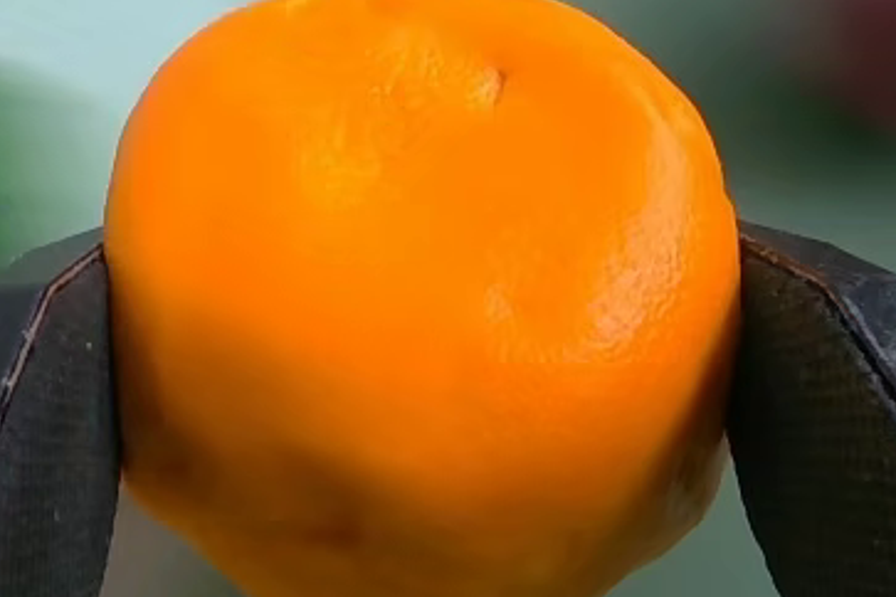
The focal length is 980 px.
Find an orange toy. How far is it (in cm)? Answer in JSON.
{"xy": [423, 309], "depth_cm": 7.7}
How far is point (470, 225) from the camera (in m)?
0.081
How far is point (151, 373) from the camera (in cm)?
8.5
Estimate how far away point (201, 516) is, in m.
0.087
